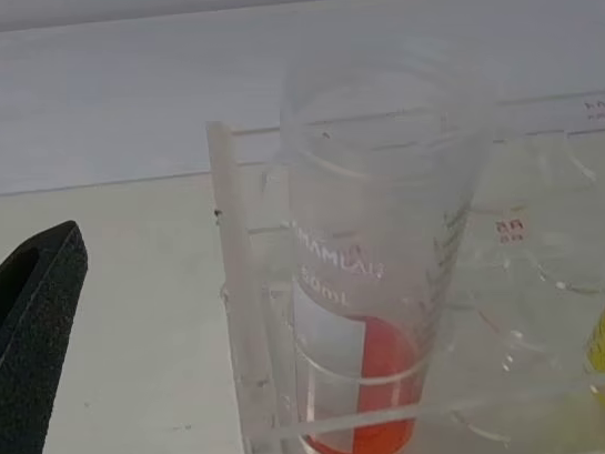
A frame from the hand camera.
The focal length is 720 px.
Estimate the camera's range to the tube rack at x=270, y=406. Approx. 20.3cm.
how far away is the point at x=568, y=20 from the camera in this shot Approx. 34.1cm.
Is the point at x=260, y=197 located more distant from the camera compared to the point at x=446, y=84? Nope.
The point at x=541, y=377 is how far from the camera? Approx. 21.3cm.
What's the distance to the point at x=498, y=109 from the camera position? Approx. 29.8cm.
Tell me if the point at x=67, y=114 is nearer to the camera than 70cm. Yep.
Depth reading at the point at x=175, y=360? Approx. 22.0cm.
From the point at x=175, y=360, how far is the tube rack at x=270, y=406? Approx. 3.6cm.
